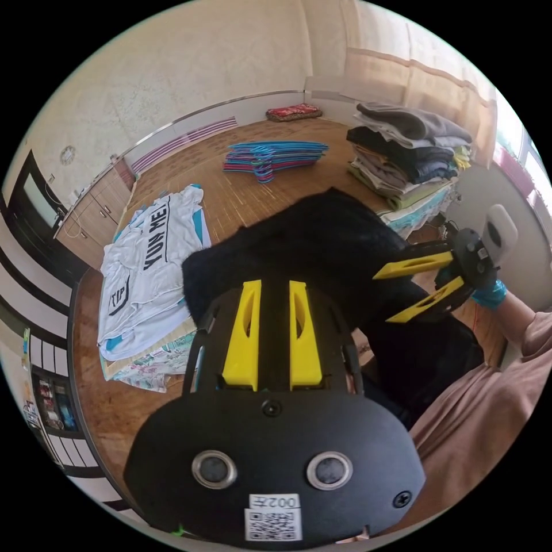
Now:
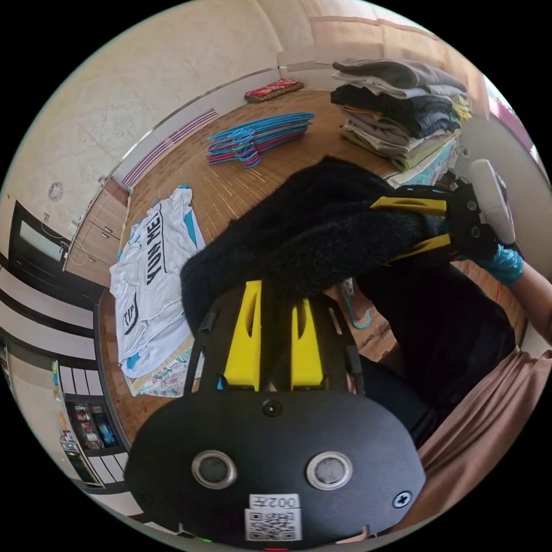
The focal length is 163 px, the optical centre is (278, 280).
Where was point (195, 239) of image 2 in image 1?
[201, 236]
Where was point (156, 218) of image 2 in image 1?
[162, 208]
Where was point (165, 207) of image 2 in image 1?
[174, 200]
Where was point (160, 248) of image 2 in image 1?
[163, 238]
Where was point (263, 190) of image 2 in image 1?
[272, 206]
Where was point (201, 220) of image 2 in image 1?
[210, 220]
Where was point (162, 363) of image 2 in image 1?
[146, 349]
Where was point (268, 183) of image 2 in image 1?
[278, 201]
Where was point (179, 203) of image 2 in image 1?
[190, 200]
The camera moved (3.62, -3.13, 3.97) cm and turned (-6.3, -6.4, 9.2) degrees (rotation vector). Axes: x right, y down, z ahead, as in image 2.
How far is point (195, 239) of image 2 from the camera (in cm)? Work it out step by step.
Same point in image 1: (201, 236)
Lens distortion: too large to triangulate
Depth by eye ≈ 44.6 cm
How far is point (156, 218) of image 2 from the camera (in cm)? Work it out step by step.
Same point in image 1: (162, 208)
Lens distortion: too large to triangulate
Depth by eye ≈ 58.4 cm
